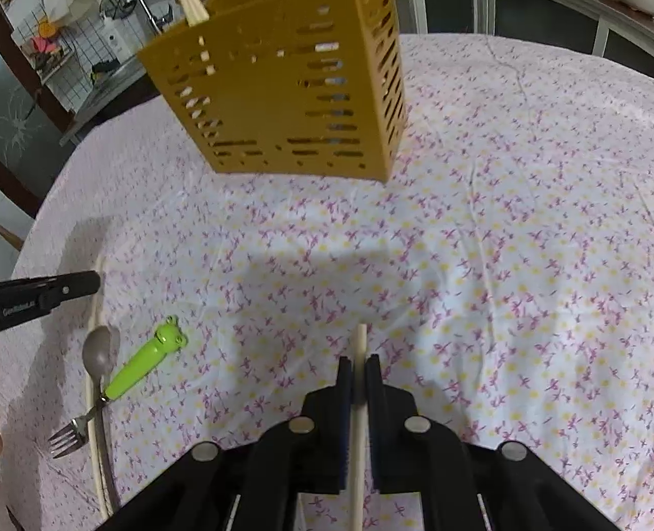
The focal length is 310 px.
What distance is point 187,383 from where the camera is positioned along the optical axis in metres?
0.17

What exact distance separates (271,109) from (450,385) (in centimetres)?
18.1

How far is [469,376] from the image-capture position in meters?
0.13

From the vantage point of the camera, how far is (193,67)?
15.1 cm

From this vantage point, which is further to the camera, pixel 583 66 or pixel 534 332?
pixel 583 66

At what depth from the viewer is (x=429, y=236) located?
0.17 metres

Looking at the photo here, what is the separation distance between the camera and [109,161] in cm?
35.0

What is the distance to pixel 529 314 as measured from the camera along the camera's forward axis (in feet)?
0.44

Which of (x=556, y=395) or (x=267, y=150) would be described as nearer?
(x=556, y=395)

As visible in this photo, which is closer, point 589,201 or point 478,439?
point 478,439

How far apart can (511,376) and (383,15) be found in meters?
0.20

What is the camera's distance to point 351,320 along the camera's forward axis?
0.523 feet

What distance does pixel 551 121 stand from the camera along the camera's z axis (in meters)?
0.19

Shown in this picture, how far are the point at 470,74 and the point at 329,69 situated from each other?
0.600 ft

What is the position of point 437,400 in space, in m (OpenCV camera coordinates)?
(0.050, 0.062, 0.129)

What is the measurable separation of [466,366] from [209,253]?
175 mm

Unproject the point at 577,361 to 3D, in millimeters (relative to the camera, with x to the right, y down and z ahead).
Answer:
(124, 47, 114)
